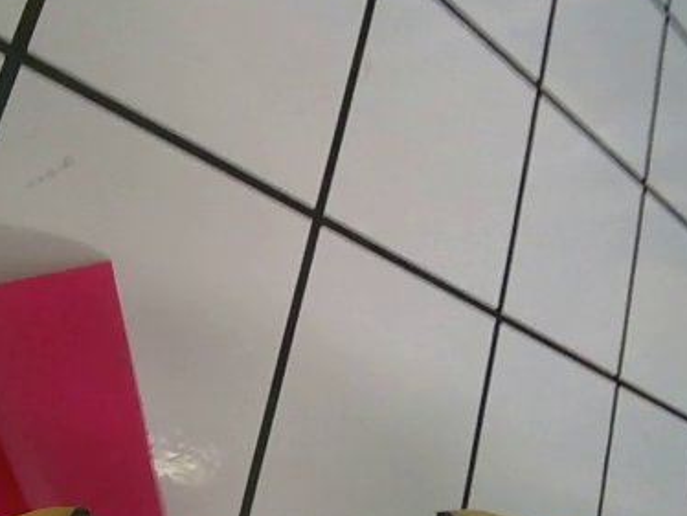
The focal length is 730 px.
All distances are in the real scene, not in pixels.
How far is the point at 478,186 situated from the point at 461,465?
0.104 meters

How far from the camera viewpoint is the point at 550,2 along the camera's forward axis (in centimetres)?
32.9

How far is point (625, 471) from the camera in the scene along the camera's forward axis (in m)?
0.356

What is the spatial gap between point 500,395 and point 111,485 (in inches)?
6.56

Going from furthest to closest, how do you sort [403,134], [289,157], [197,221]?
[403,134] → [289,157] → [197,221]

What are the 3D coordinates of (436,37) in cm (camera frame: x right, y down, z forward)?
(3.3, -8.0, 27.1)

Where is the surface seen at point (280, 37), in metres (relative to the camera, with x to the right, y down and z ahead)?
(-0.019, -0.066, 0.218)

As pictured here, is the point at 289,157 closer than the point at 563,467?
Yes

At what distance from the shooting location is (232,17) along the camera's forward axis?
8.11 inches

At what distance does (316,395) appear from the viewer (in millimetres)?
221

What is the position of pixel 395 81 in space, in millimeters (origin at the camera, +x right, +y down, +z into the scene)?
(17, -60, 254)

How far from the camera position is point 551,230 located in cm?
32.0

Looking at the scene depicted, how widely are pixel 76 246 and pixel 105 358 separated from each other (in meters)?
0.028

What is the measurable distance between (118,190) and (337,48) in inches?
3.67

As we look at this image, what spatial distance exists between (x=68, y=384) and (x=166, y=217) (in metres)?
0.050

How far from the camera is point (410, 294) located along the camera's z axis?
0.834ft

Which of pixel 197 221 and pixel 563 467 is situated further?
pixel 563 467

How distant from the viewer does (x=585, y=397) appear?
334mm

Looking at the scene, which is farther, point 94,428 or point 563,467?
point 563,467

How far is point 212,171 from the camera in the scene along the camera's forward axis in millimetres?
198

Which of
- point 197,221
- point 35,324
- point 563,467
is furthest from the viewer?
point 563,467

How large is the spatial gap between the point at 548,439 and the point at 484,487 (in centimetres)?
4.6

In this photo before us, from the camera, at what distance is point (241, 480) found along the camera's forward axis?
20.0 cm
